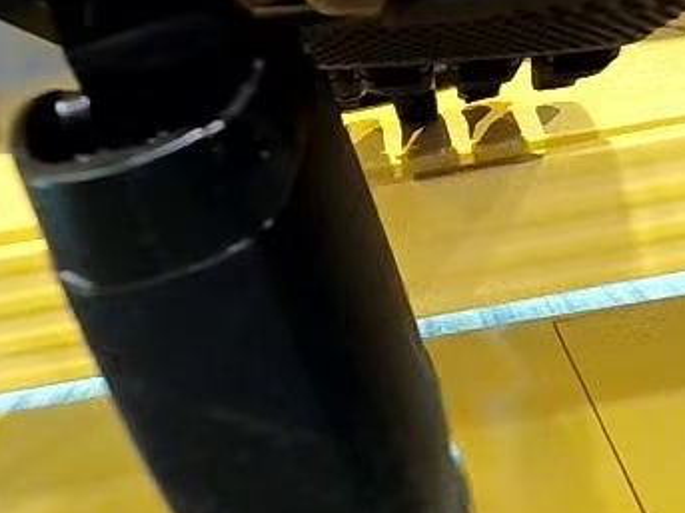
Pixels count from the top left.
Give the depth of point (390, 456) relative to the camera.
around 7.1 cm

How much distance separates the camera from point (248, 420)?
around 6.4 cm

Estimate the distance between the camera and point (442, 18).
around 6.7 cm

In the actual world, point (442, 18) is how far from point (248, 420)?
around 4.9 cm

How far from the camera would you say point (92, 166) is?
around 5.7 cm

closer one? point (382, 264) / point (534, 242)
point (382, 264)

Tell me the distance from the camera to point (210, 442).
around 6.6 cm

How much distance lies between point (390, 456) and point (534, 242), point to point?
around 10.6 cm

